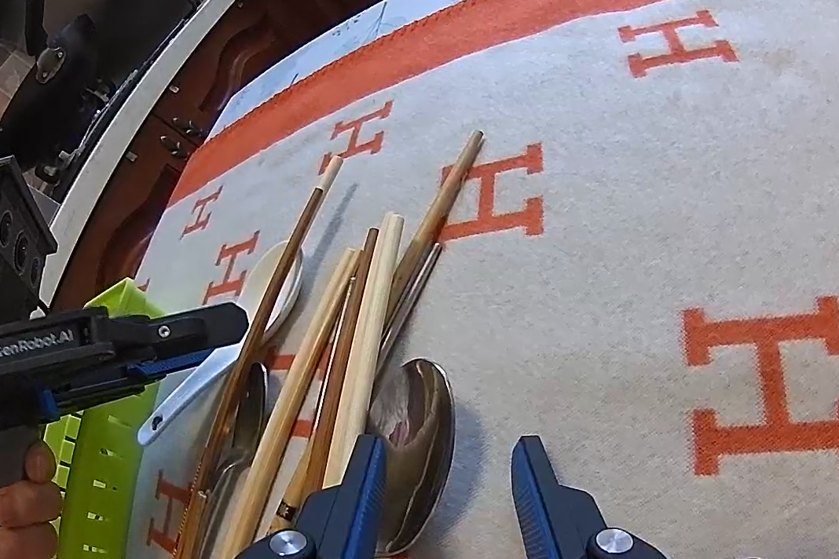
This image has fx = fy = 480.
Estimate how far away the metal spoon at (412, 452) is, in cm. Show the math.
Real size ≈ 5.0 cm
Endpoints: (406, 362), (419, 535)
Apparent size = √((419 - 406)² + (535 - 362)²) = 173 px
Distance from the camera = focal length × real size / apparent size = 480 × 5.0 / 173 = 13.9 cm
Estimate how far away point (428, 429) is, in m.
0.127
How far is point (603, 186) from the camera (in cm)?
15.2
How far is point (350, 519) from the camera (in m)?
0.088
